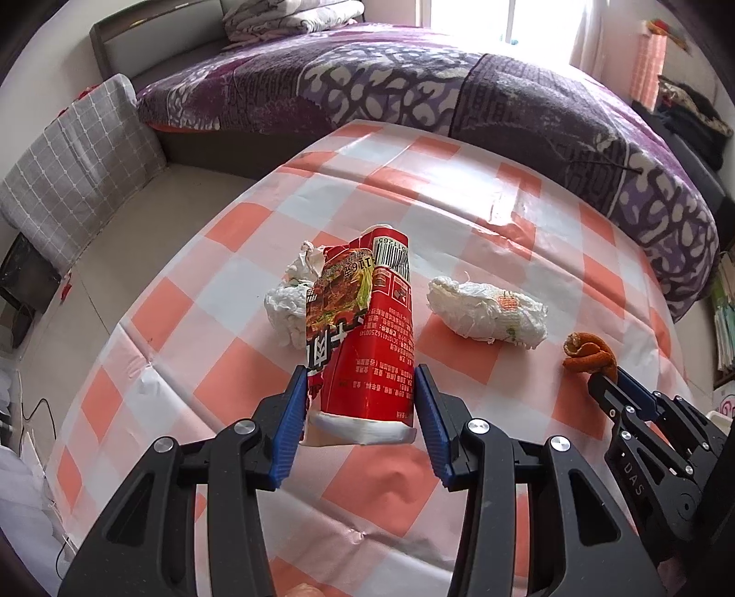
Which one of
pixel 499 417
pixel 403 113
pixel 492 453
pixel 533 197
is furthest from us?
pixel 403 113

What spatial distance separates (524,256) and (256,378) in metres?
0.23

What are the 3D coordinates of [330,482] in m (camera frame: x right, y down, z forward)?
(-0.019, 0.105, 0.143)

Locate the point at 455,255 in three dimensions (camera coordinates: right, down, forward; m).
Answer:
(0.074, -0.039, 0.214)

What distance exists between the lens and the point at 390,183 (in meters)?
0.26

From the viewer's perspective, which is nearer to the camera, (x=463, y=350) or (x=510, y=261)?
(x=463, y=350)

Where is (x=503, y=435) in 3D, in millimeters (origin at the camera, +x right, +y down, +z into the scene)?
(41, 38, 69)

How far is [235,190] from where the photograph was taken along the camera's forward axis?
71.8 centimetres

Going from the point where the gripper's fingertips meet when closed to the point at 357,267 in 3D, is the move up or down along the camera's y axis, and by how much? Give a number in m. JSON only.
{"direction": "up", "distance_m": 0.049}

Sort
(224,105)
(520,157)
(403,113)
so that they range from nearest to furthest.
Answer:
(520,157) → (403,113) → (224,105)

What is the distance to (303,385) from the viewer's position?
103mm

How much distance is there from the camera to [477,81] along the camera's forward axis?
0.926 feet

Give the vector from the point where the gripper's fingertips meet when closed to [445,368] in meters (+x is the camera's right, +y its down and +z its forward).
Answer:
(0.054, 0.007, 0.045)

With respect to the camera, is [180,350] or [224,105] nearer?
[180,350]

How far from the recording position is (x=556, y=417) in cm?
15.1

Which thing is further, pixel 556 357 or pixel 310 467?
pixel 556 357

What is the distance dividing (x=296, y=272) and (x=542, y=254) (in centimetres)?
20.2

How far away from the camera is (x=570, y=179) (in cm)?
28.1

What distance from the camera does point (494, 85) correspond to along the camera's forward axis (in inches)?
10.83

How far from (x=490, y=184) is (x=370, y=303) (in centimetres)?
24.2

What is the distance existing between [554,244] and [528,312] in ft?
0.34

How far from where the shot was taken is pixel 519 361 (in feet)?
0.57

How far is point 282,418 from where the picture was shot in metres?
0.08

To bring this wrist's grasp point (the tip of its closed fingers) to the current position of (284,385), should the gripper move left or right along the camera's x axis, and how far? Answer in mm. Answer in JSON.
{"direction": "left", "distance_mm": 51}

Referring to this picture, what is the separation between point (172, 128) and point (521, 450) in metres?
1.07

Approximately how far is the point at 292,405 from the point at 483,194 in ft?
0.85

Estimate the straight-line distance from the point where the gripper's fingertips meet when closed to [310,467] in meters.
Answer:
0.07
